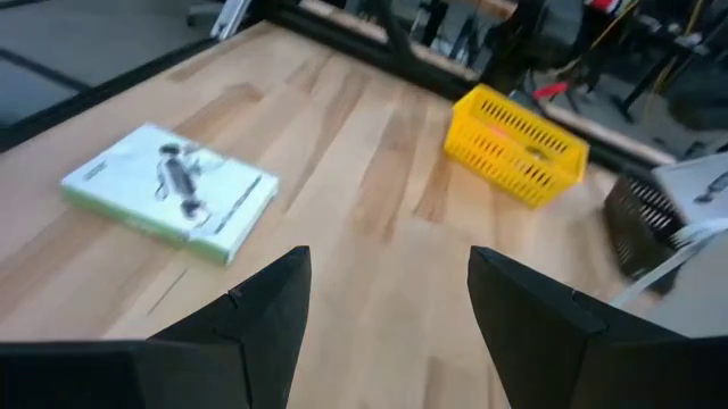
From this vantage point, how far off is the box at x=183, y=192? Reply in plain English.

It's about 251 mm away.

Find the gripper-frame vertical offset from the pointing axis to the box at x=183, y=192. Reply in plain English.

You'd move 26 mm down.

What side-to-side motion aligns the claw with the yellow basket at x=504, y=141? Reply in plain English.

Estimate: 137 mm right.

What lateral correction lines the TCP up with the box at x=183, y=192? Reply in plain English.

It comes to 132 mm left.

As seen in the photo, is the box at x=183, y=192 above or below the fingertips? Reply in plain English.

The box at x=183, y=192 appears above the fingertips in the photo.

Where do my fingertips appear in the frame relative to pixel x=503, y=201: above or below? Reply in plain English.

The fingertips appear below pixel x=503, y=201 in the frame.

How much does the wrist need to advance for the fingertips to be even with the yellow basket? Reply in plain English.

Close to 288 mm.

